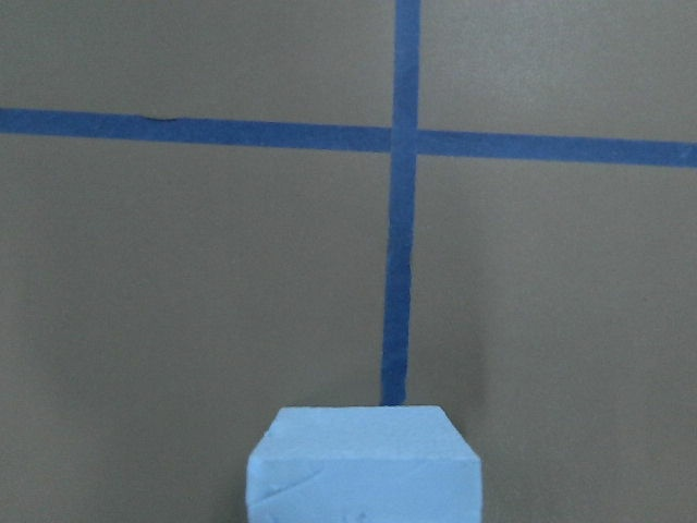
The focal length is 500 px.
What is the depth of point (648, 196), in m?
0.196
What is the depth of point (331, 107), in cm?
19.7
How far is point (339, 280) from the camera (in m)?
0.193
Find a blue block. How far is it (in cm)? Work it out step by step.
Location: (352, 463)
Endpoints: (248, 464), (479, 464)
Size in pixels = 479 − 248 = 231 px
Actual size ≈ 5.8 cm
Distance from the camera = focal length × actual size ÷ size in pixels = 500 × 5.8 ÷ 231 = 12.6 cm
